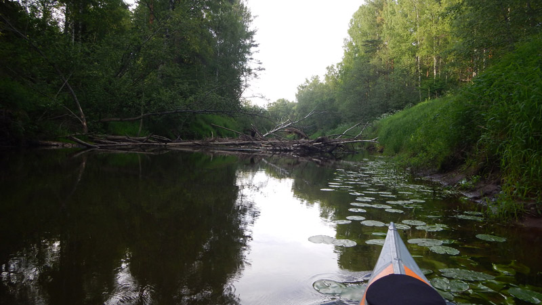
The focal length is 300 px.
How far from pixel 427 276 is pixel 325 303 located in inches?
30.8

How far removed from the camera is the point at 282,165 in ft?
28.2

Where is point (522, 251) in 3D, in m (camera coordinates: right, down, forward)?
(1.89, 0.74, 2.23)

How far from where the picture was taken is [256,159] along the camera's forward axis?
10.1 meters

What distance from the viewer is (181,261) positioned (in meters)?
1.83

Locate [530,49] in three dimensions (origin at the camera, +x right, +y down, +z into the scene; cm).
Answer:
(366, -145, 417)

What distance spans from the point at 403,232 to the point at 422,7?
91.4 feet

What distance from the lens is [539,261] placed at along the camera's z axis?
6.69 feet

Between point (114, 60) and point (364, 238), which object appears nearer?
point (364, 238)

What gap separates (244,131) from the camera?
1827 cm

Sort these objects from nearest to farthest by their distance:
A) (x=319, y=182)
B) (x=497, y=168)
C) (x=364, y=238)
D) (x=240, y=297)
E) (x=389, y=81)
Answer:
(x=240, y=297)
(x=364, y=238)
(x=497, y=168)
(x=319, y=182)
(x=389, y=81)

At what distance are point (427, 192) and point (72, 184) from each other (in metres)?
5.08

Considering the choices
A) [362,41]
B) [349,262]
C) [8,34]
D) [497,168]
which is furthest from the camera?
[362,41]

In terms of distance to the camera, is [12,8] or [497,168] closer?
[497,168]

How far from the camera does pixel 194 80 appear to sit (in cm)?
1491

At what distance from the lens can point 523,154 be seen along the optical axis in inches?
118

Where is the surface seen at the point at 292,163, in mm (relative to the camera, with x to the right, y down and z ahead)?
(673, 353, 9336)

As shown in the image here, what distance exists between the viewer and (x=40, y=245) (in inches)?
75.9

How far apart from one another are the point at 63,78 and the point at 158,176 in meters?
6.22

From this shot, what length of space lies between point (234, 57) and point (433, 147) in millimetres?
16430

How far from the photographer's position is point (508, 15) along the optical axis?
284 inches

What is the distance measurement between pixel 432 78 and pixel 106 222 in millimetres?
24585
